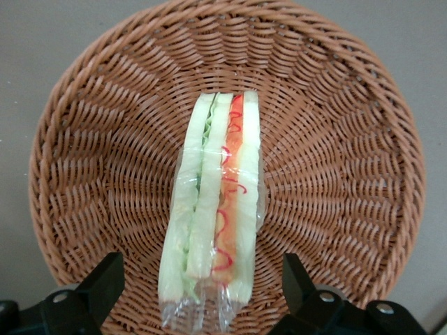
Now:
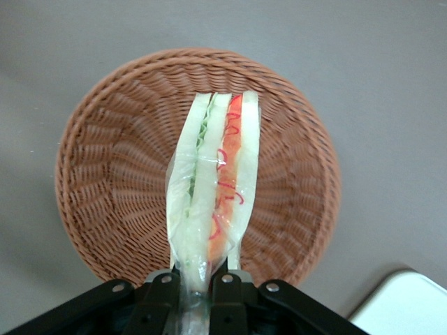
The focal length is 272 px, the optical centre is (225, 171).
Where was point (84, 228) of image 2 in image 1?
[68, 245]
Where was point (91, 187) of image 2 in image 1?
[79, 189]
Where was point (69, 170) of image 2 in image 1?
[50, 163]
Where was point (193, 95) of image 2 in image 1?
[222, 69]
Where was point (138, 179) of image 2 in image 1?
[144, 179]
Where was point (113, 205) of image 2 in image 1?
[108, 214]
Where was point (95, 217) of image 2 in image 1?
[83, 230]
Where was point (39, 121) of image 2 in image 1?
[12, 100]
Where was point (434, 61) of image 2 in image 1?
out of view
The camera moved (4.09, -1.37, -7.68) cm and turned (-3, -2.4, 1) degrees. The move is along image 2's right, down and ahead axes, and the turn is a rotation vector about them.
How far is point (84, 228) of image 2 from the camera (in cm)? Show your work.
Same point in image 1: (68, 245)
Lens distortion: small
Corrected for the turn = (68, 245) rotated by (3, 2.4, -1) degrees = (86, 231)
Parallax in y = 231 - 228 = 3 px, too small to triangulate
Depth by eye ≈ 30.2 cm
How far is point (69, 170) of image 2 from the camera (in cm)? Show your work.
Same point in image 1: (50, 163)
Lens distortion: small
Corrected for the turn = (50, 163) rotated by (3, 2.4, -1) degrees = (65, 152)
Parallax in y = 152 - 170 = -18 px
Pixels from centre = 152 - 171 = -19 px
Depth = (focal length * move down - pixels from centre * move ahead) / parallax = (272 * (-1.37) - (-19) * (-7.68)) / (-18) = (-372.64 - 145.92) / (-18) = -518.56 / (-18) = 28.8 cm
